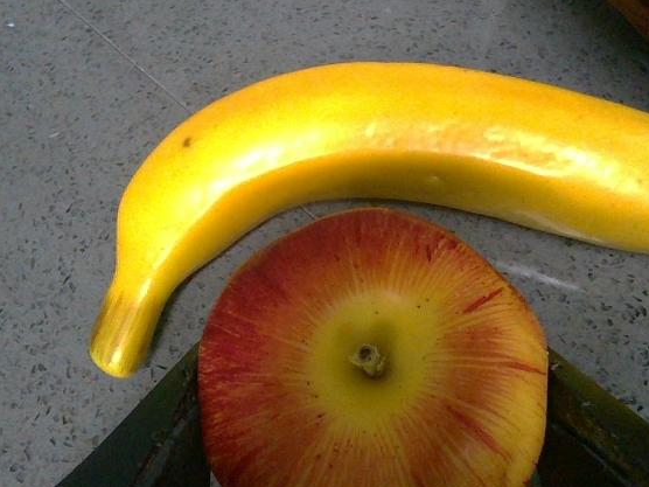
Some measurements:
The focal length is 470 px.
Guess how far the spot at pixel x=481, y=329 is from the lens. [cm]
7.6 centimetres

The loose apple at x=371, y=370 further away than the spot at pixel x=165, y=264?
No

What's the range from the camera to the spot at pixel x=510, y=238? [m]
0.149 metres

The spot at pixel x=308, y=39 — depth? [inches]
7.7 inches

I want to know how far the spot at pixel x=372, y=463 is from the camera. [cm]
6.9 centimetres

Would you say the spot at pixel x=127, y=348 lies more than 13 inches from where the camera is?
No

